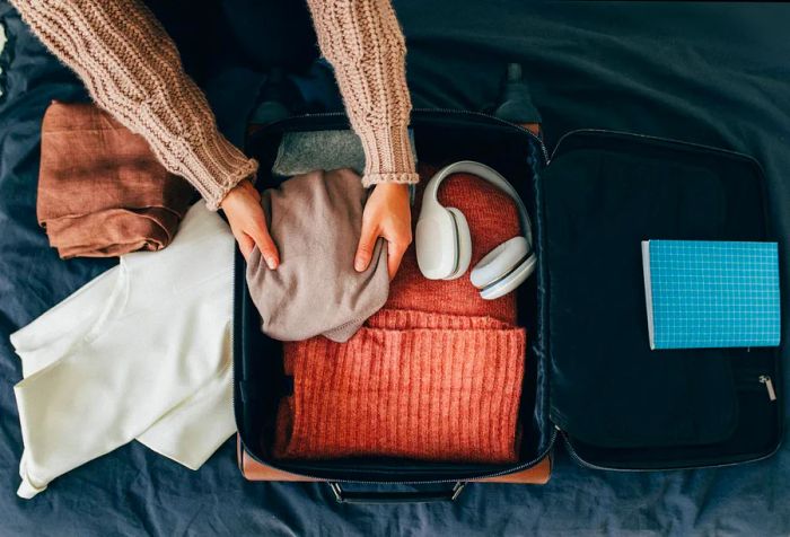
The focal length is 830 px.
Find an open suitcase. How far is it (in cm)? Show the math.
Location: (563, 313)
Edges: (234, 380), (771, 236)
Apparent size = √((771 − 234)² + (380 − 236)²) = 556 px
Physical size ≈ 76.7 cm
Depth = focal length × physical size / apparent size = 830 × 76.7 / 556 = 114.5 cm
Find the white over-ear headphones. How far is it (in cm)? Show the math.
Location: (457, 239)
Edges: (424, 192), (517, 285)
Apparent size = √((517 − 424)² + (285 − 192)²) = 132 px
Physical size ≈ 17.4 cm
Depth = focal length × physical size / apparent size = 830 × 17.4 / 132 = 109.4 cm
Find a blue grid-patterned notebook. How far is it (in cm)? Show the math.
Location: (711, 293)
Edges: (644, 288), (778, 299)
Apparent size = √((778 − 644)² + (299 − 288)²) = 134 px
Physical size ≈ 18.4 cm
Depth = focal length × physical size / apparent size = 830 × 18.4 / 134 = 114.0 cm
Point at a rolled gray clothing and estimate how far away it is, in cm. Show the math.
Location: (317, 261)
Edges: (313, 335), (319, 170)
Apparent size = √((319 − 313)² + (335 − 170)²) = 165 px
Physical size ≈ 21.2 cm
Depth = focal length × physical size / apparent size = 830 × 21.2 / 165 = 106.6 cm
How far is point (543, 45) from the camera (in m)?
1.409
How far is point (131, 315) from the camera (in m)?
1.178
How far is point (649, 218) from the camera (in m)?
1.155
